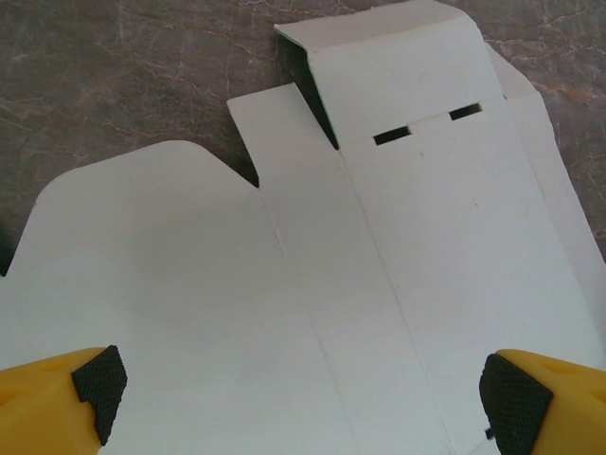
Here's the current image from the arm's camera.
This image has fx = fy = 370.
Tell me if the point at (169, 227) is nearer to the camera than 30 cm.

yes

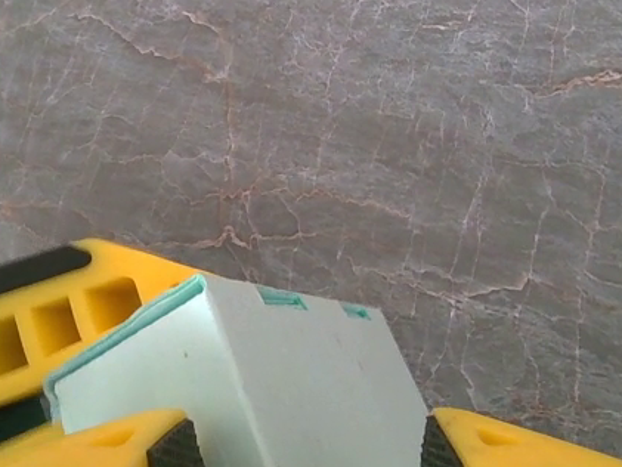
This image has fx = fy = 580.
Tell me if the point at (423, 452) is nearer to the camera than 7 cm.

no

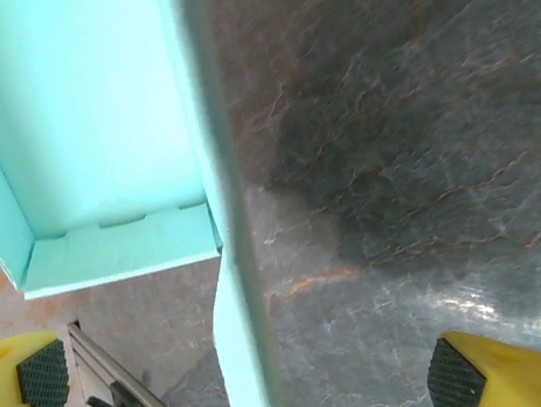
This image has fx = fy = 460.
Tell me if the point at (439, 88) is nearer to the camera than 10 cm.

no

